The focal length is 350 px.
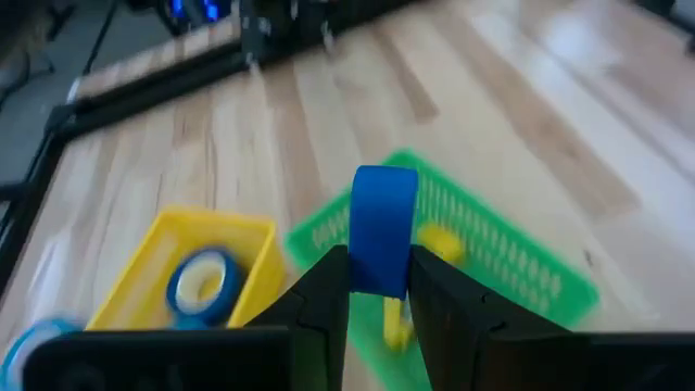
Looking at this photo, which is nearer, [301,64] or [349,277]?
[349,277]

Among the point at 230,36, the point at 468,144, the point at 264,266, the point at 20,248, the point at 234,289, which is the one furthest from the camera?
the point at 230,36

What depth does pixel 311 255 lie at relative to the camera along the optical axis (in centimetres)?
25.0

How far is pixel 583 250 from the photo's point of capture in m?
0.239

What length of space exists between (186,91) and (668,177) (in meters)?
0.537

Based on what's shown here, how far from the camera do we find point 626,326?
0.682ft

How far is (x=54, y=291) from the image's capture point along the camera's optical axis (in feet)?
1.139

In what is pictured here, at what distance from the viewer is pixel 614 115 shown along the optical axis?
0.963ft

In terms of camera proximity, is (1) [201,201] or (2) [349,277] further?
(1) [201,201]

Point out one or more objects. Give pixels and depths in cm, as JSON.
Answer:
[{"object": "blue stapler", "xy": [382, 230], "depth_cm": 9.8}]

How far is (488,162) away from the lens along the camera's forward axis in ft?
0.986

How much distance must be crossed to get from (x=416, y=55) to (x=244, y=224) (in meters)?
0.286

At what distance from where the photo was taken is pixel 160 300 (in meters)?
0.281

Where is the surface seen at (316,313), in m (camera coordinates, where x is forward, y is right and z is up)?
(0.064, -0.006, -0.021)

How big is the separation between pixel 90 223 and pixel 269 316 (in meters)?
0.432

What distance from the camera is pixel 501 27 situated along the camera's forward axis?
1.315 ft

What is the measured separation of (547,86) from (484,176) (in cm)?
12.2

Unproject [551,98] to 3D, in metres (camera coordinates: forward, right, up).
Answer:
(0.322, 0.186, 0.093)
